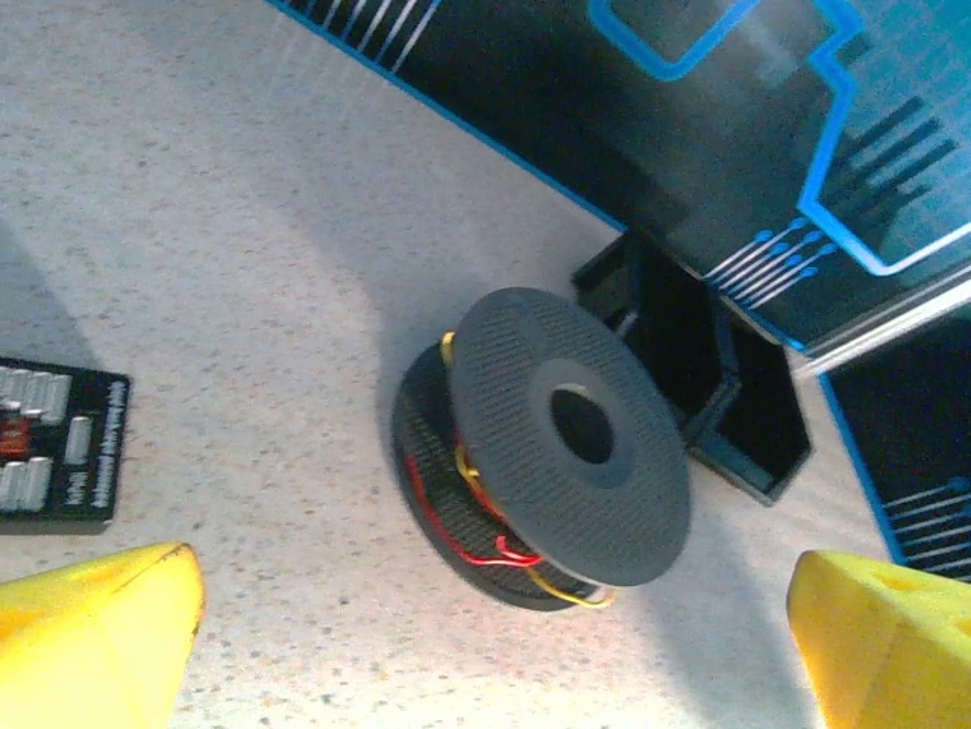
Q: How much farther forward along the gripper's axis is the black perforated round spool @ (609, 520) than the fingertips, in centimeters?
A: 19.2 cm.
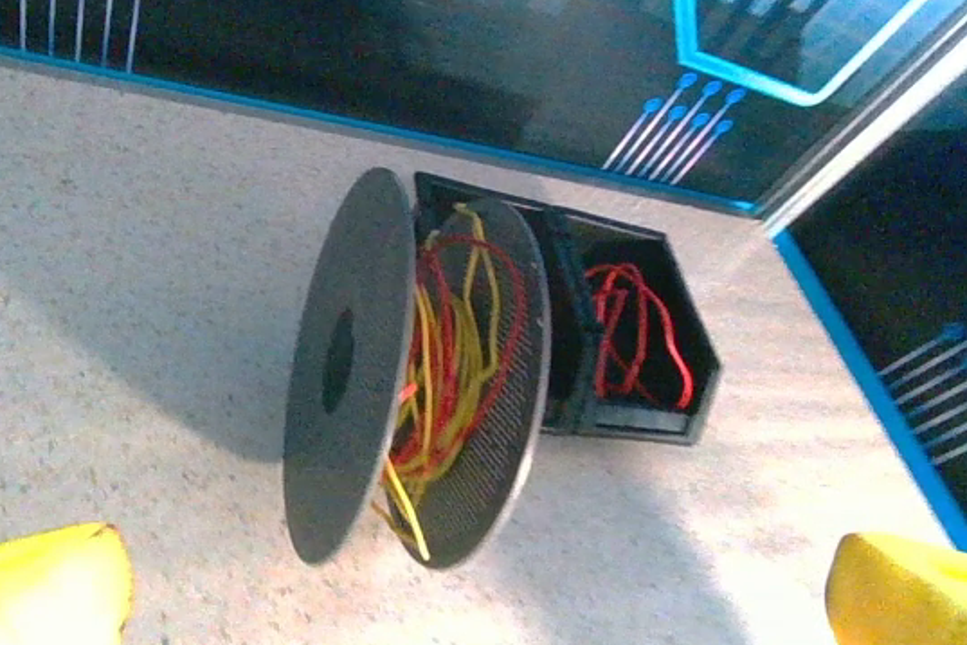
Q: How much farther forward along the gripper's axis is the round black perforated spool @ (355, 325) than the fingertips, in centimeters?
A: 23.4 cm.
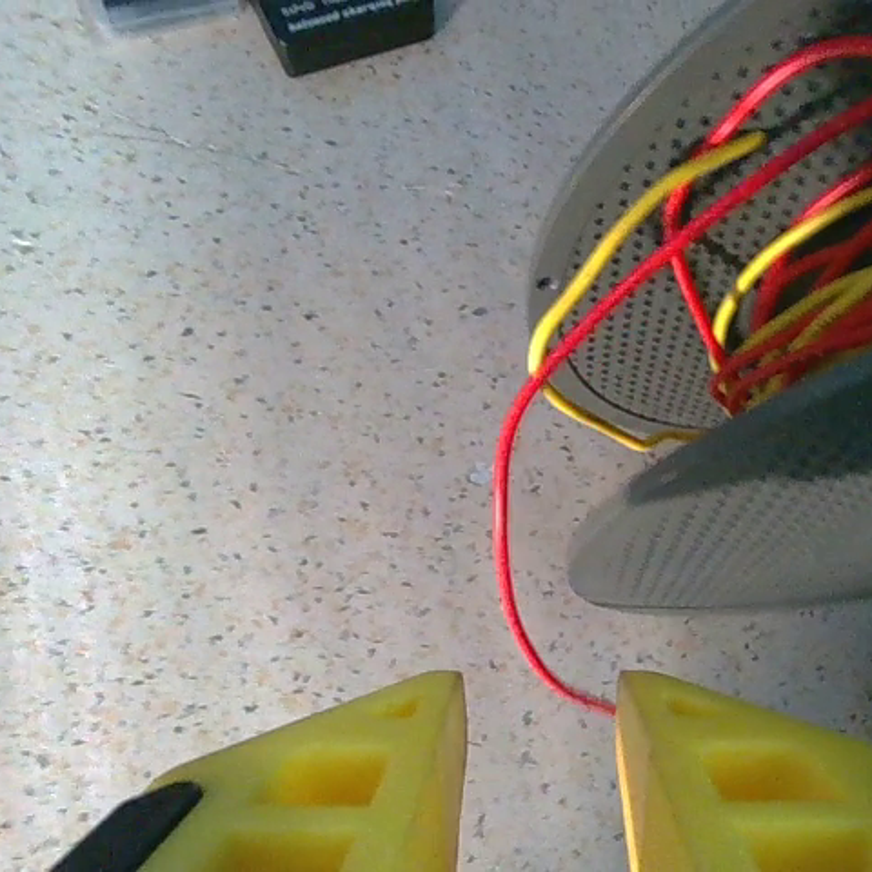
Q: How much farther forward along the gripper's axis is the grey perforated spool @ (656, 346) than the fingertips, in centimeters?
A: 9.7 cm.
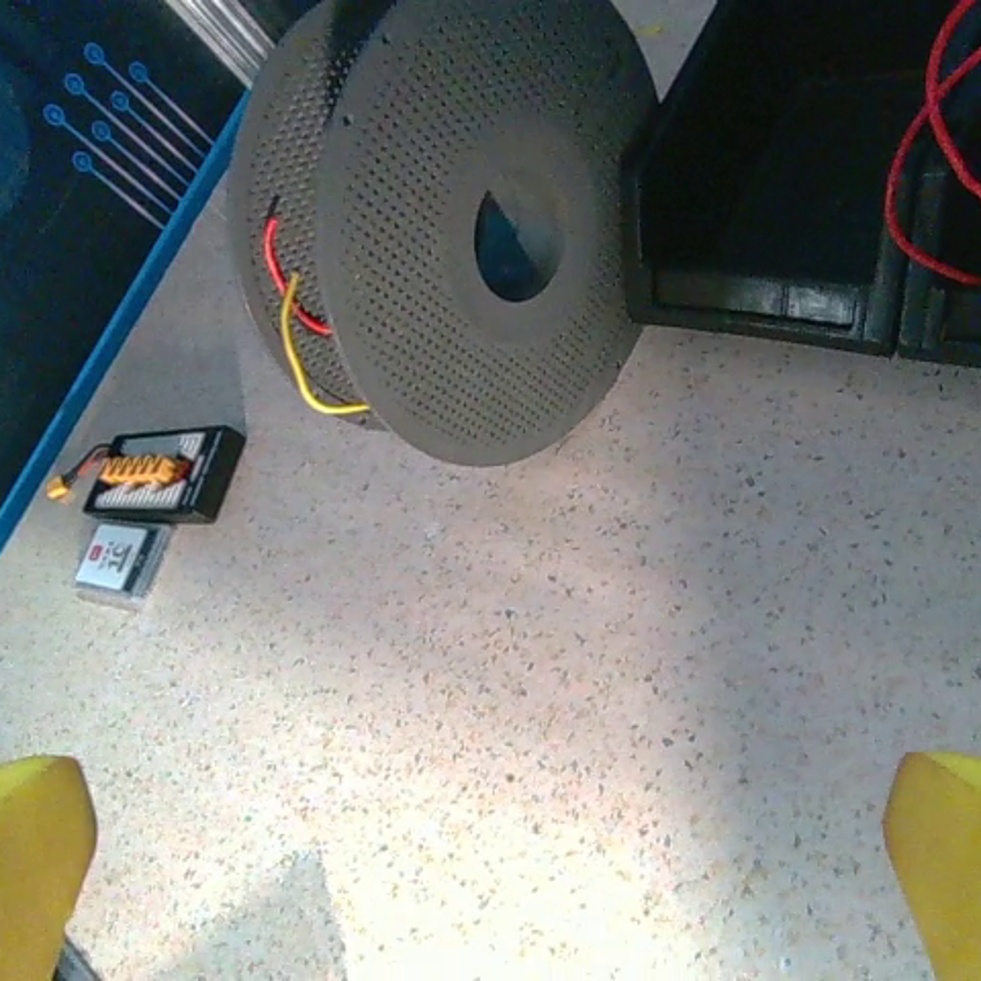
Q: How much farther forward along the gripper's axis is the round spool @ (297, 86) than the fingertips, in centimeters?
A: 28.3 cm.
